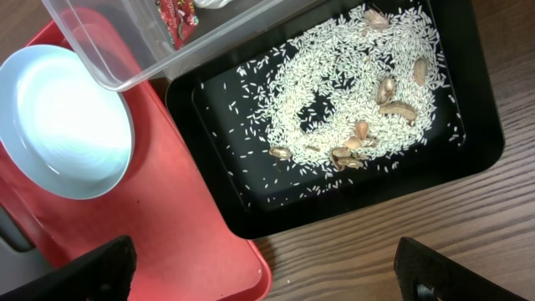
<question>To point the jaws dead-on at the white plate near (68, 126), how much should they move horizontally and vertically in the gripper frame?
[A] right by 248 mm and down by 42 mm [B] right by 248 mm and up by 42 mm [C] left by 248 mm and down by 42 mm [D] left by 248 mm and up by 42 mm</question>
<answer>C</answer>
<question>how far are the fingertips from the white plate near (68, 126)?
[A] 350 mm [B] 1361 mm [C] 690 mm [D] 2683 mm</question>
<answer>A</answer>
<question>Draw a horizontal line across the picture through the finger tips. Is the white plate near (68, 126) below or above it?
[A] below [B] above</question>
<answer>B</answer>
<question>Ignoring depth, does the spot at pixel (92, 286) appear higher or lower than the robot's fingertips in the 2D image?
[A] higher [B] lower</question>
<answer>B</answer>
